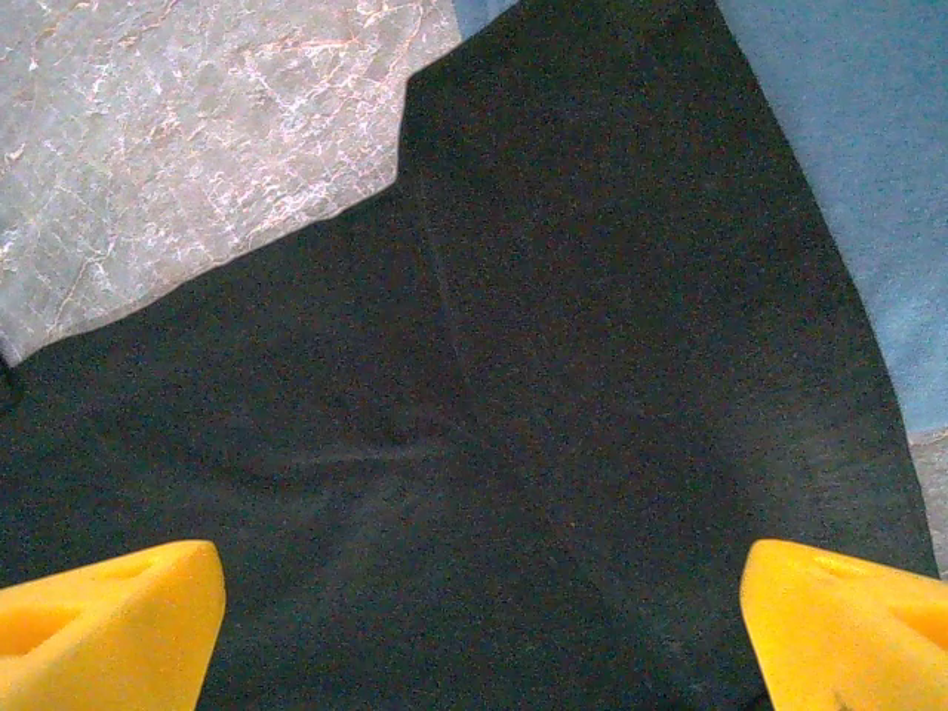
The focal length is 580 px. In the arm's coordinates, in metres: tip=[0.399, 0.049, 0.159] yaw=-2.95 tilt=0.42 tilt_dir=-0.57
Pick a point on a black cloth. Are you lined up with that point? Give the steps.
Black cloth: pixel (485, 425)
Where the gripper would land: (591, 383)
Offset right in the image ≈ -0.042 m
Offset up in the image ≈ -0.019 m
Image right, in the arm's axes = (cos(yaw), sin(yaw)) = (cos(-2.95), sin(-2.95)) = (-0.982, -0.190)
Image up, in the arm's axes = (-sin(yaw), cos(yaw)) = (0.190, -0.982)
Move = offset right × image right + offset up × image up = -0.042 × (-0.982, -0.190) + (-0.019) × (0.190, -0.982) = (0.038, 0.027) m
New position = tip + move = (0.399, 0.049) + (0.038, 0.027) = (0.437, 0.076) m
Distance to move = √(0.038² + 0.027²) = 0.047 m
Lined up (within 0.02 m)? 0.047 ≥ 0.02, so no
